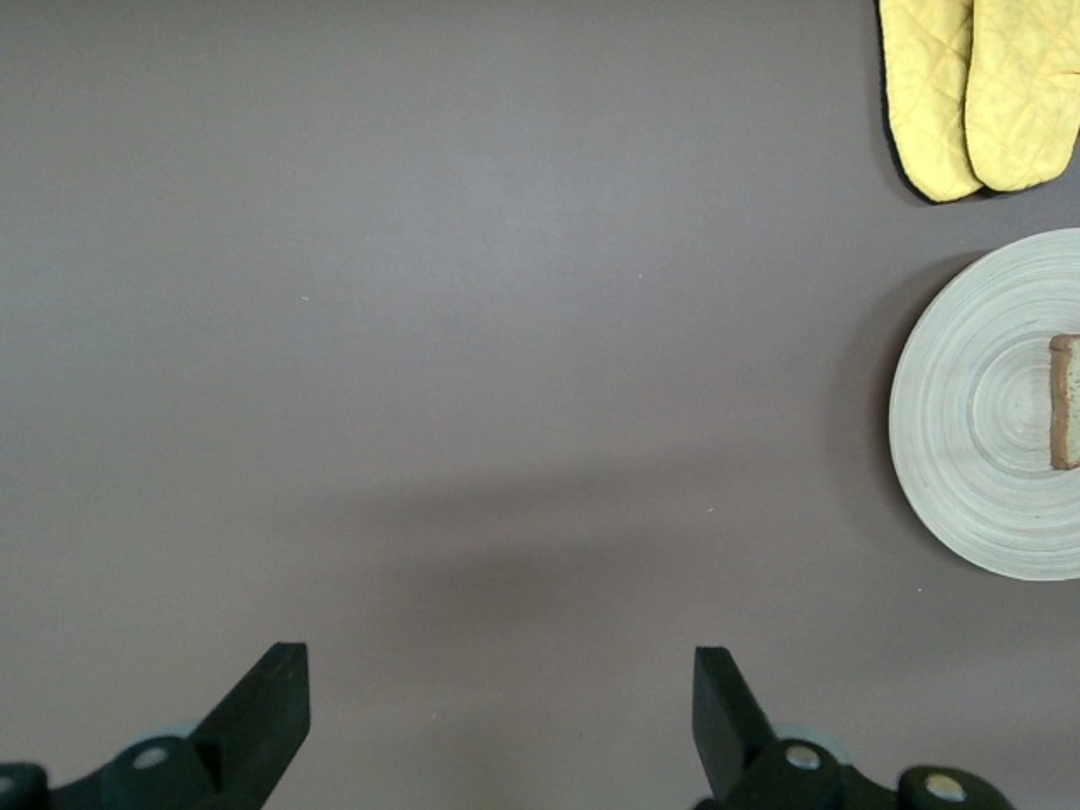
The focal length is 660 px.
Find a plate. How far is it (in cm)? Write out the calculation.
Pixel: (969, 405)
Edges: (984, 257), (984, 567)
Apparent size = 567 - 257 = 310 px
Real size ≈ 26.3 cm
Distance = focal length · real size / apparent size = 660 · 26.3 / 310 = 56.0 cm
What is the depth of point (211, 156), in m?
0.524
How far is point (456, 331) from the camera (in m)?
0.547
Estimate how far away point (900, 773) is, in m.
0.612
